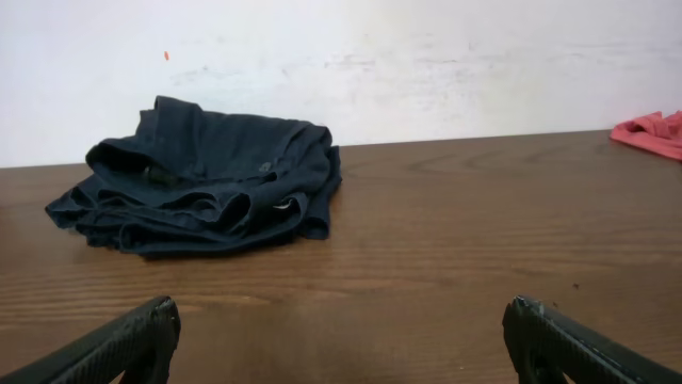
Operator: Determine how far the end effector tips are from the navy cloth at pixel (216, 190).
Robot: 0.285 m
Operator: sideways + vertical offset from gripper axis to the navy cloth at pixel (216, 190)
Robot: 0.127 m left, then 0.079 m down
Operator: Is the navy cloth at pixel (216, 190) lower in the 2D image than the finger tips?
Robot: no
